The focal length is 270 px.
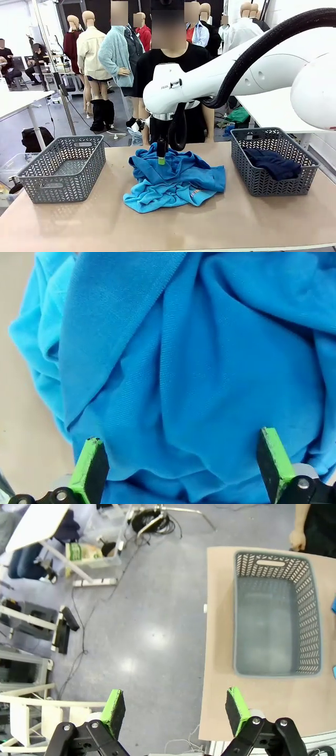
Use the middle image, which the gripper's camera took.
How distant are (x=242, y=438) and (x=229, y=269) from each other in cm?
8.9

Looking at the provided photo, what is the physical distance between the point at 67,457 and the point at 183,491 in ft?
0.583

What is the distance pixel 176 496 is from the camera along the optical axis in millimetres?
179

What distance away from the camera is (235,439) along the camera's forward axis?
0.457ft

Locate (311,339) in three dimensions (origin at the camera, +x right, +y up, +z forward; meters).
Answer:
(0.077, 0.021, 0.130)

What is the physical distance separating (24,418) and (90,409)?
0.589ft

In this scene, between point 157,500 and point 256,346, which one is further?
point 157,500

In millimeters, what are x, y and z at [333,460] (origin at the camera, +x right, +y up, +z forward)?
(144, -72, 198)

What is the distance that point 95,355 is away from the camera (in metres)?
0.135

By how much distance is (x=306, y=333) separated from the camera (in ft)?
0.424

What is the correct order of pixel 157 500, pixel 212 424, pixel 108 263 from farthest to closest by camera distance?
pixel 157 500
pixel 212 424
pixel 108 263

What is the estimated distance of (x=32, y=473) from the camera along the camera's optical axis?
314mm

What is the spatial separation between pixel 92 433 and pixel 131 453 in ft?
0.093

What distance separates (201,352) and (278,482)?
70 mm

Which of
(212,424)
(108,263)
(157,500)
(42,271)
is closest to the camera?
(108,263)

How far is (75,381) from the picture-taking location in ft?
0.487

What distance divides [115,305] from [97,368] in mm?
35

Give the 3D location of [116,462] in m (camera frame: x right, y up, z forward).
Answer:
(-0.032, -0.052, 0.159)

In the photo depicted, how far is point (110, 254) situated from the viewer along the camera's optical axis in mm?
113

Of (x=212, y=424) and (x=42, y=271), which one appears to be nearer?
(x=212, y=424)

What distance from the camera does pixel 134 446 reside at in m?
0.149

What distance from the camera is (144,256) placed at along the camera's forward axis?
0.113m

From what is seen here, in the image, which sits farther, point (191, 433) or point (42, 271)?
point (42, 271)
